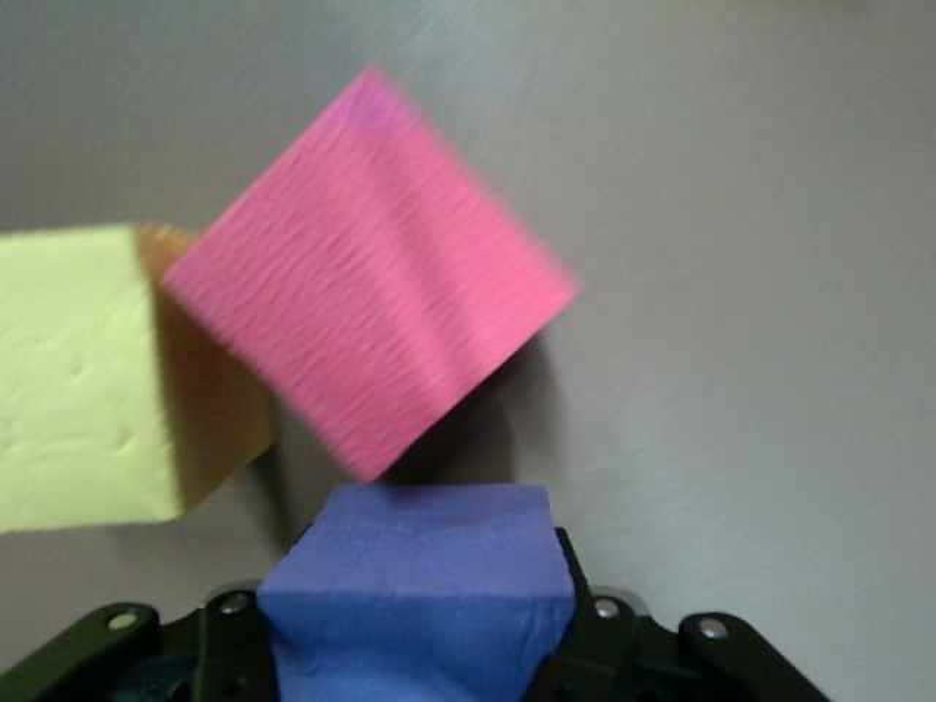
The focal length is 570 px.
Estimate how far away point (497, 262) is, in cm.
11.2
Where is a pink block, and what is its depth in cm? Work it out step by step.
Position in the image: (369, 277)
Edge pixels: (266, 173), (477, 384)
Apparent span = sqrt((477 - 266)^2 + (384 - 173)^2) = 298 px
Real span ≈ 5.8 cm
Depth = focal length * real span / apparent span = 570 * 5.8 / 298 = 11.1 cm
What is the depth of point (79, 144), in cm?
16.5
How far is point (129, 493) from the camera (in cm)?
11.8
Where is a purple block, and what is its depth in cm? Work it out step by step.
Position in the image: (417, 593)
Edge pixels: (259, 593), (572, 593)
Apparent span = 572 - 259 = 313 px
Real span ≈ 6.1 cm
Depth = focal length * real span / apparent span = 570 * 6.1 / 313 = 11.1 cm
